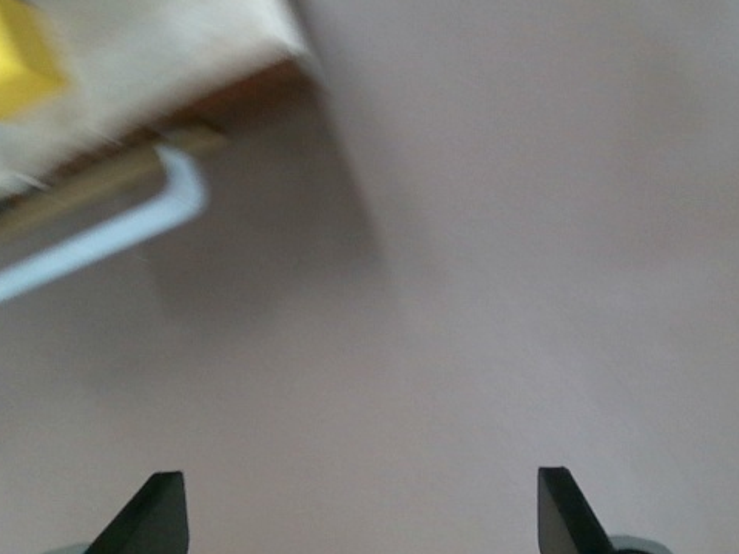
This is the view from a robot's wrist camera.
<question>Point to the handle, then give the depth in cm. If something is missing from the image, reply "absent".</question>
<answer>(x=74, y=250), 32.7 cm</answer>
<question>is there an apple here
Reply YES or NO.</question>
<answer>NO.</answer>
